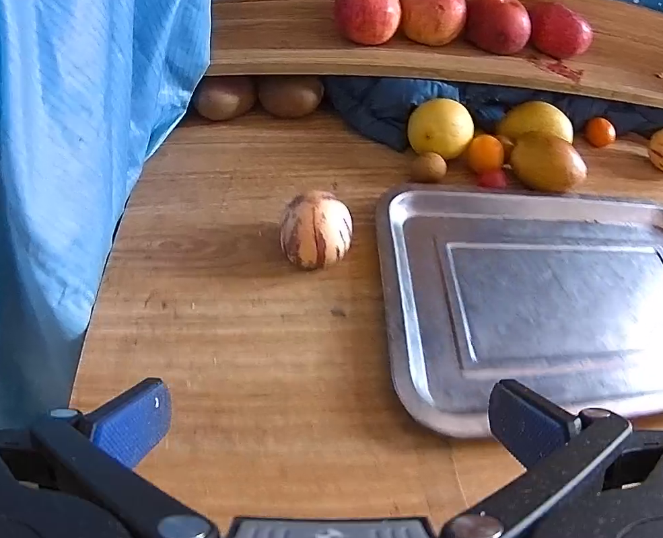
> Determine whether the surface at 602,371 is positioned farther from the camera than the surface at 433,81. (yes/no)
no
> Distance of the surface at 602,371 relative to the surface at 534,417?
231 millimetres
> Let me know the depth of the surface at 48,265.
264 millimetres
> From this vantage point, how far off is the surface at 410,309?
317 millimetres
